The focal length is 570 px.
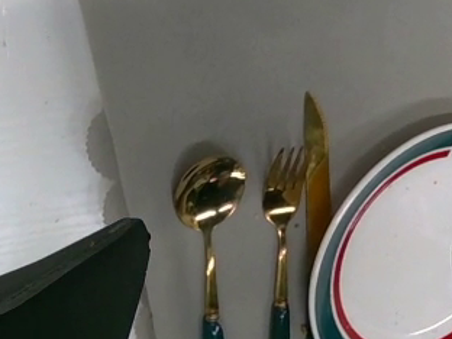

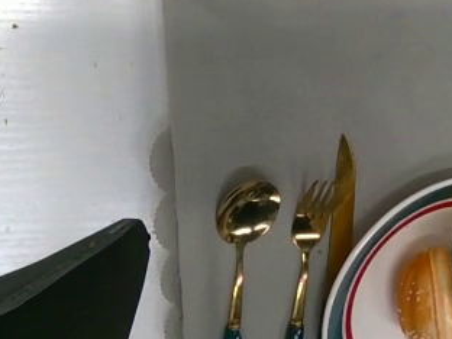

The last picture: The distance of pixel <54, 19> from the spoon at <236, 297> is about 18.9 cm.
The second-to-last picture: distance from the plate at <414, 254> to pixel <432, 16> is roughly 15.7 cm
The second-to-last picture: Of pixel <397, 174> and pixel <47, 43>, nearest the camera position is pixel <47, 43>.
